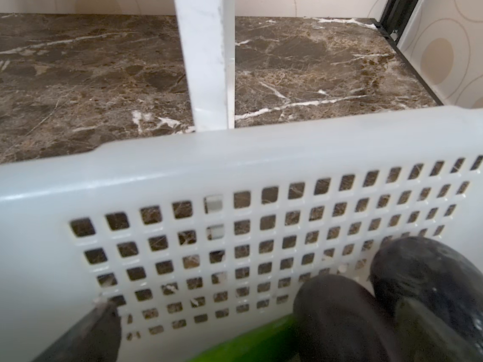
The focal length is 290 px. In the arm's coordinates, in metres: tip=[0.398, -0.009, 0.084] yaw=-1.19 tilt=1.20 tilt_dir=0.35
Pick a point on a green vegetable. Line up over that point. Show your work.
Green vegetable: pixel (229, 361)
Spot straight below the gripper: (247, 344)
Error right in the image ≈ -0.008 m
Error up in the image ≈ -0.006 m
Image right, in the arm's axes = (cos(yaw), sin(yaw)) = (cos(-1.19), sin(-1.19)) = (0.372, -0.928)
Image up, in the arm's axes = (-sin(yaw), cos(yaw)) = (0.928, 0.372)
Move = error right × image right + error up × image up = -0.008 × (0.372, -0.928) + (-0.006) × (0.928, 0.372) = (-0.009, 0.005) m
New position = tip + move = (0.398, -0.009) + (-0.009, 0.005) = (0.389, -0.004) m
Length of the move = √((-0.009)² + 0.005²) = 0.010 m
Lined up already (within 0.02 m)? 0.010 < 0.02, so yes
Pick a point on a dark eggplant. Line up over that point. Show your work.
Dark eggplant: pixel (335, 333)
Spot straight below the gripper: (247, 344)
Error right in the image ≈ 0.032 m
Error up in the image ≈ -0.001 m
Image right, in the arm's axes = (cos(yaw), sin(yaw)) = (cos(-1.19), sin(-1.19)) = (0.372, -0.928)
Image up, in the arm's axes = (-sin(yaw), cos(yaw)) = (0.928, 0.372)
Move = error right × image right + error up × image up = 0.032 × (0.372, -0.928) + (-0.001) × (0.928, 0.372) = (0.011, -0.030) m
New position = tip + move = (0.398, -0.009) + (0.011, -0.030) = (0.409, -0.039) m
Length of the move = √(0.011² + (-0.030)²) = 0.032 m
Lined up already (within 0.02 m)? 0.032 ≥ 0.02, so no
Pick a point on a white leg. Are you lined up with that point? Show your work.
White leg: pixel (203, 34)
Spot straight below the gripper: (247, 344)
Error right in the image ≈ -0.018 m
Error up in the image ≈ 0.046 m
Image right, in the arm's axes = (cos(yaw), sin(yaw)) = (cos(-1.19), sin(-1.19)) = (0.372, -0.928)
Image up, in the arm's axes = (-sin(yaw), cos(yaw)) = (0.928, 0.372)
Move = error right × image right + error up × image up = -0.018 × (0.372, -0.928) + 0.046 × (0.928, 0.372) = (0.036, 0.034) m
New position = tip + move = (0.398, -0.009) + (0.036, 0.034) = (0.434, 0.025) m
Length of the move = √(0.036² + 0.034²) = 0.050 m
Lined up (within 0.02 m)? 0.050 ≥ 0.02, so no
